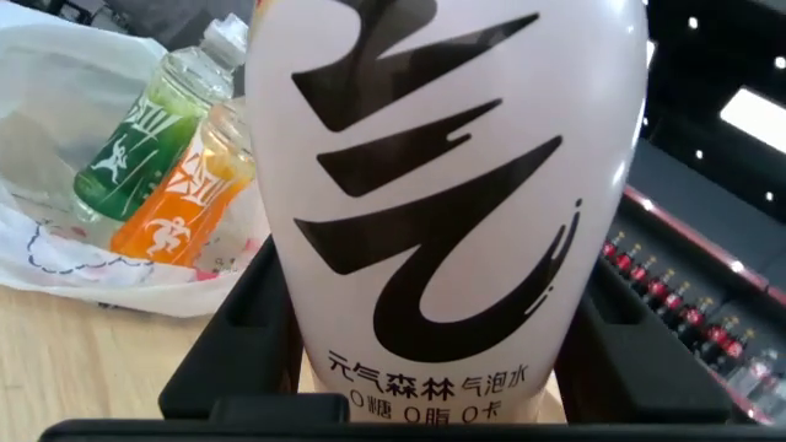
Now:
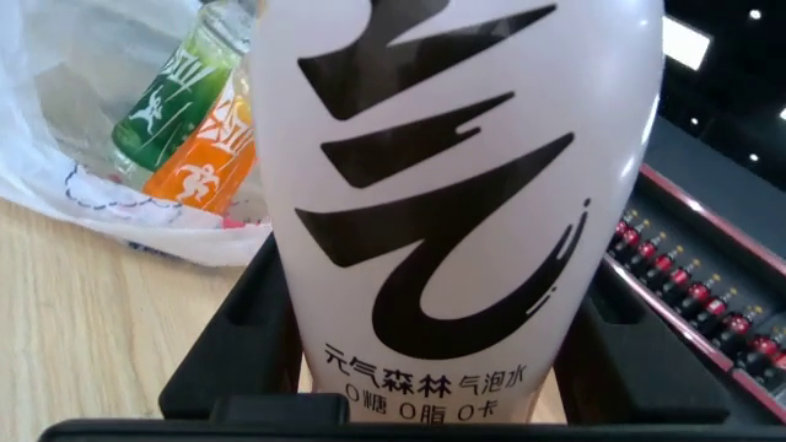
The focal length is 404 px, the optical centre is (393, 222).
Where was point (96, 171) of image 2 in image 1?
[59, 229]
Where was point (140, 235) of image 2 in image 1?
[110, 295]
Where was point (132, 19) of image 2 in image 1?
[90, 66]
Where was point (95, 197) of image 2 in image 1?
[60, 261]
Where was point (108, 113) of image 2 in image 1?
[69, 160]
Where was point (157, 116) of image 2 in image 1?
[122, 165]
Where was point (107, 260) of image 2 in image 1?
[76, 327]
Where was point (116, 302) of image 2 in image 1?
[88, 372]
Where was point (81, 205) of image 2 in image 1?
[46, 271]
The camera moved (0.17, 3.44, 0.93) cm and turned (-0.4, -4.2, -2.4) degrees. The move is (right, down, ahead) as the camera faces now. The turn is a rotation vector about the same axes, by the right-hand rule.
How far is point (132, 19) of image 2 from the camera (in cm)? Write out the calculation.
Same point in image 1: (90, 66)
Lens distortion: small
Without the rotation = (90, 66) rotated by (0.4, 4.2, 2.4) degrees = (140, 59)
Shift in y = 59 - 19 = 40 px
Pixels from centre = 59 - 222 = -163 px
Depth = (focal length * move down - pixels from centre * move ahead) / shift = (404 * 3.44 - (-163) * 0.93) / 40 = (1389.76 - (-151.59)) / 40 = 1541.35 / 40 = 38.5 cm
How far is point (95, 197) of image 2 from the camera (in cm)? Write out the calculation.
Same point in image 1: (60, 261)
Lens distortion: small
Without the rotation = (60, 261) rotated by (0.4, 4.2, 2.4) degrees = (106, 243)
Shift in y = 243 - 197 = 46 px
Pixels from centre = 243 - 222 = 21 px
Depth = (focal length * move down - pixels from centre * move ahead) / shift = (404 * 3.44 - 21 * 0.93) / 46 = (1389.76 - 19.53) / 46 = 1370.23 / 46 = 29.8 cm
